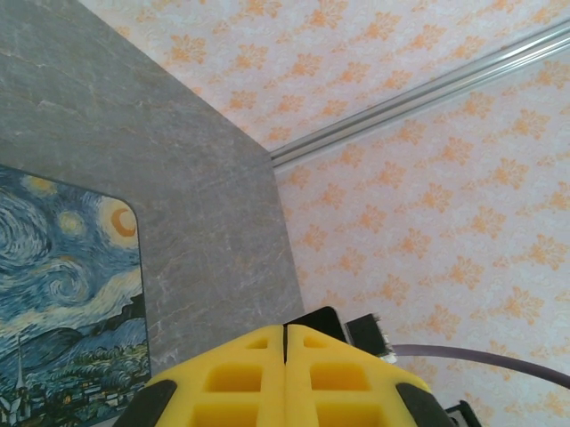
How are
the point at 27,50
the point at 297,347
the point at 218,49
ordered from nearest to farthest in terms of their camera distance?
the point at 297,347
the point at 27,50
the point at 218,49

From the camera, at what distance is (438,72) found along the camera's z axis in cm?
64.4

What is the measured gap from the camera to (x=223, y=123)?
595mm

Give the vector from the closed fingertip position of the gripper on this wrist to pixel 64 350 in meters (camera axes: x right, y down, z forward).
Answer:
(-0.107, 0.032, 0.076)

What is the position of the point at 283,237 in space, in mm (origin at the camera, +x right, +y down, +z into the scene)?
(6, 43, 666)

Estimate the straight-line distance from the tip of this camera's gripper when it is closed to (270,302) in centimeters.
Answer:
45.3

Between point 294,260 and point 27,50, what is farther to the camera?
point 294,260

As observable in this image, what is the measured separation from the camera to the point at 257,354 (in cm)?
7.5

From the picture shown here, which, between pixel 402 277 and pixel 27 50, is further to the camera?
pixel 402 277

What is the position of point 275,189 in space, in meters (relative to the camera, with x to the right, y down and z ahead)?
(-0.010, -0.052, 0.715)

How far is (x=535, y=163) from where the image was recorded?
58.3 centimetres

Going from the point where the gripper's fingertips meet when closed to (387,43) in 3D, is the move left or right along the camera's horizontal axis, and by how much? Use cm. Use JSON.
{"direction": "right", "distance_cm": 16.9}

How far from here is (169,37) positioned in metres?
0.46

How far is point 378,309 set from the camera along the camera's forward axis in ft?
2.12

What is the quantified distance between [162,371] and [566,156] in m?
0.67

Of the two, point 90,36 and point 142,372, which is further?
point 90,36

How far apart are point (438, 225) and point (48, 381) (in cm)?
61.7

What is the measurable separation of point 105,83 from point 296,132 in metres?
0.43

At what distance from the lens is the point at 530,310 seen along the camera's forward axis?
1.793 ft

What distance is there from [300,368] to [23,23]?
37.7 centimetres

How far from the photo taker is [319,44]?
52.6 centimetres

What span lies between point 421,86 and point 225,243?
0.48 metres

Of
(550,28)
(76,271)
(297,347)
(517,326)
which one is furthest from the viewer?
(550,28)

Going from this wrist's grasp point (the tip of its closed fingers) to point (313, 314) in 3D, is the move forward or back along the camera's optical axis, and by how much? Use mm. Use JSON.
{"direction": "forward", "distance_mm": 112}

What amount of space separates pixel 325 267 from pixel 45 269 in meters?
0.58

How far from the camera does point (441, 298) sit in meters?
0.60

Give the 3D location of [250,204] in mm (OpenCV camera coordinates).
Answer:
(-50, -17, 586)
